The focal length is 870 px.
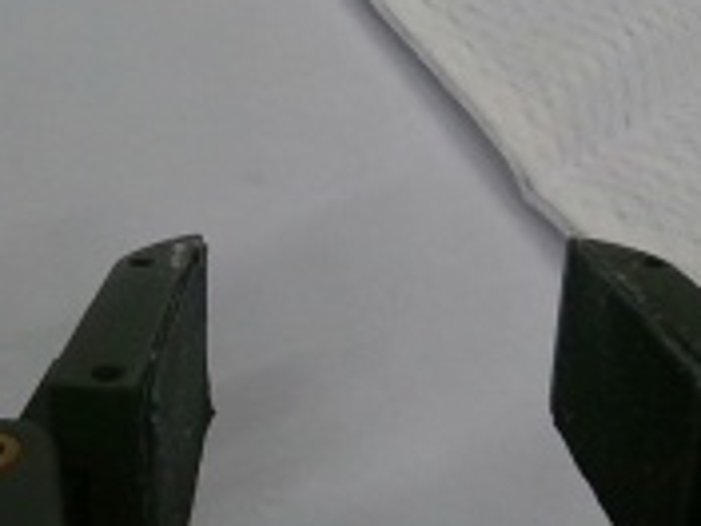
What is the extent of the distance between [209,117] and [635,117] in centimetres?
9.8

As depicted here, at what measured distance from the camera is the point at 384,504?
0.500 feet

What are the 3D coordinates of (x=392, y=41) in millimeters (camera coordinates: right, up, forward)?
(9, 49, 194)

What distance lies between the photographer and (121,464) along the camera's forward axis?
74mm

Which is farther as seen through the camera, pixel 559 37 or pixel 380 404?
pixel 559 37

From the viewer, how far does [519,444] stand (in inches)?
6.45

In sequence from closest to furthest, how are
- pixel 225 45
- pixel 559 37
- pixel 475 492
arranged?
pixel 475 492 < pixel 225 45 < pixel 559 37

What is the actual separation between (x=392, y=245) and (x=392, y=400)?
32 mm

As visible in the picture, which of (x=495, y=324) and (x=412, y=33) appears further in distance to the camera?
(x=412, y=33)

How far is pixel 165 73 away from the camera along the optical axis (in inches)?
6.90

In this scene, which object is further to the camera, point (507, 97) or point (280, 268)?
point (507, 97)

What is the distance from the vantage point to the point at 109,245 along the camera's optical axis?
157mm

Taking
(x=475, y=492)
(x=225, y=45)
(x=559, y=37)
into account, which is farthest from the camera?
(x=559, y=37)

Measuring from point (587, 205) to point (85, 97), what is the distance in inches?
4.21

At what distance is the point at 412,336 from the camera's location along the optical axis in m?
0.167

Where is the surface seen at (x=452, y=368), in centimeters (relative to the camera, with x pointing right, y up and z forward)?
(1.9, -2.0, 16.6)

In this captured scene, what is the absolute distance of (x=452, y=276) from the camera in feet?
0.573

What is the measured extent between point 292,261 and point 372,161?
0.096ft

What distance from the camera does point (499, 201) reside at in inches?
7.29

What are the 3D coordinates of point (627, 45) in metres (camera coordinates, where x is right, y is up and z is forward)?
(0.065, 0.051, 0.211)

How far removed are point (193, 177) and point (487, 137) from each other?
0.065 m

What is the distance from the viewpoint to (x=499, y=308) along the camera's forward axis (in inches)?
6.87

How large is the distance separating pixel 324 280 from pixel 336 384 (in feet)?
0.067
